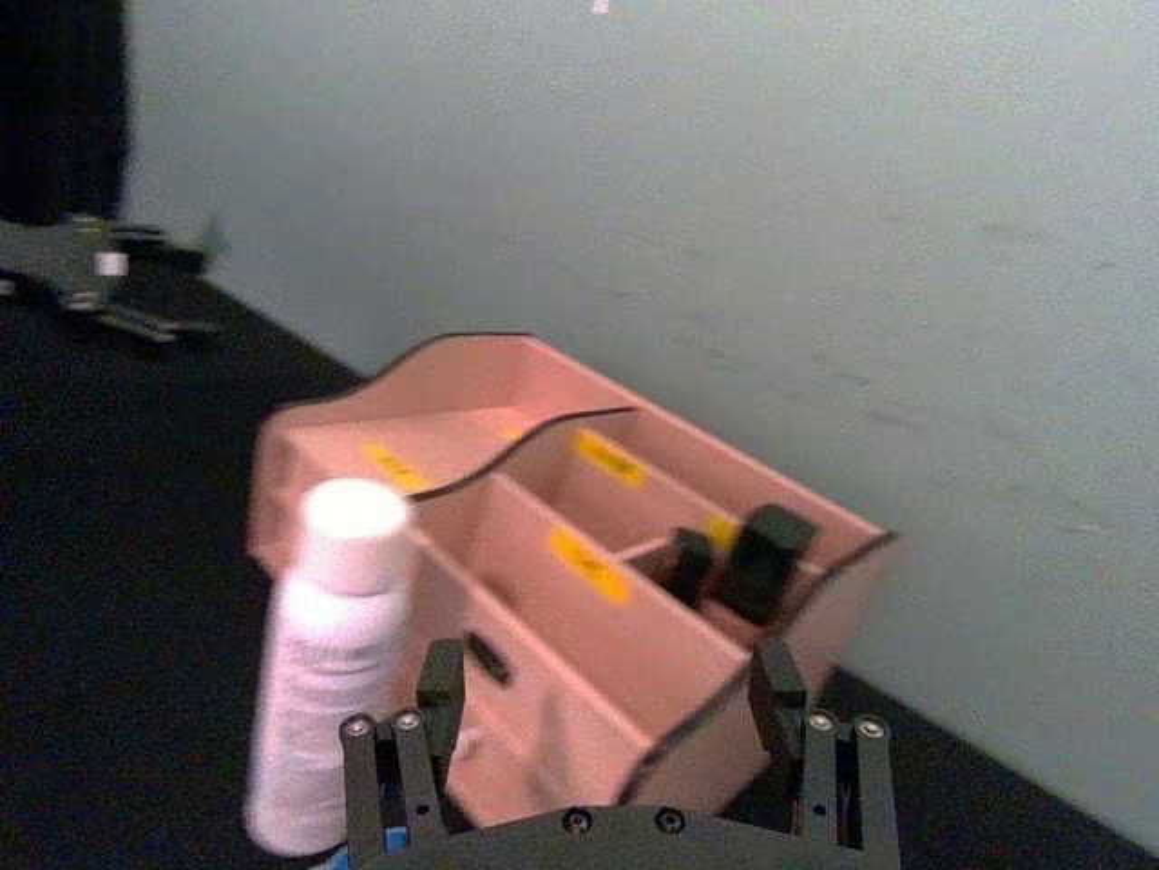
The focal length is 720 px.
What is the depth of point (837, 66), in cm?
42.2
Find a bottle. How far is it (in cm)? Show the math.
Pixel: (335, 617)
Edge pixels: (263, 658), (392, 679)
Size in the image = √((392 - 263)² + (679 - 658)²) = 131 px
Real size ≈ 4.4 cm
Depth = focal length · real size / size in the image = 720 · 4.4 / 131 = 24.2 cm
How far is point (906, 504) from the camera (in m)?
0.446
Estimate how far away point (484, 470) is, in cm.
36.9
